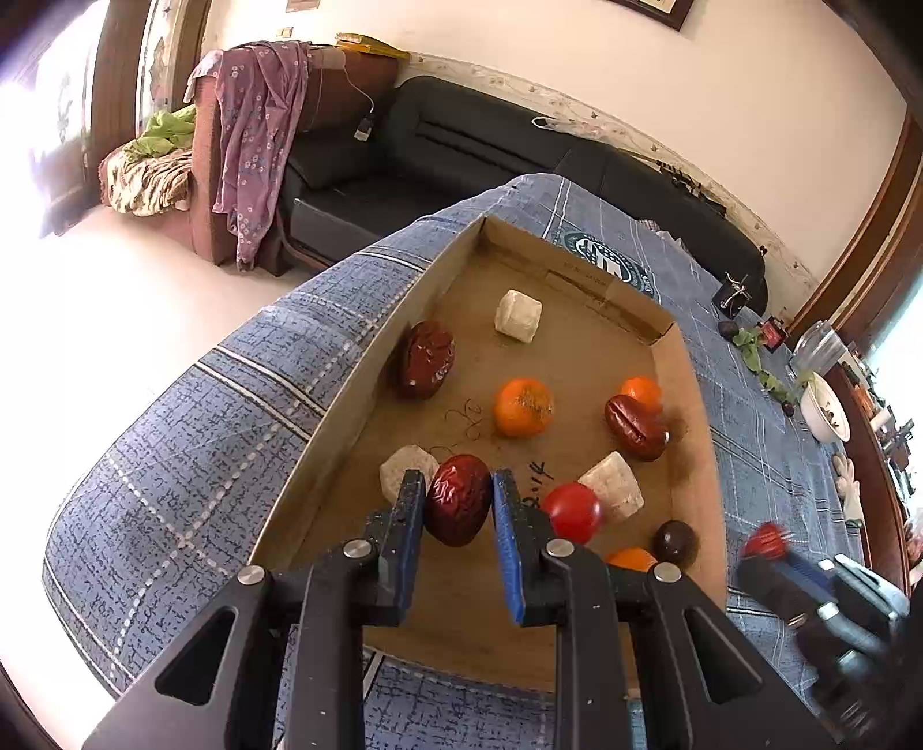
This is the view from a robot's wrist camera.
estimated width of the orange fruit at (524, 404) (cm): 3.0
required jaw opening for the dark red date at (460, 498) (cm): 2.0
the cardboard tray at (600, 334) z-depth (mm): 280
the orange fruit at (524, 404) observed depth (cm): 16.9
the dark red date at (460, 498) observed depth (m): 0.104
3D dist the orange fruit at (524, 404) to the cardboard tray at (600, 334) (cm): 15.2
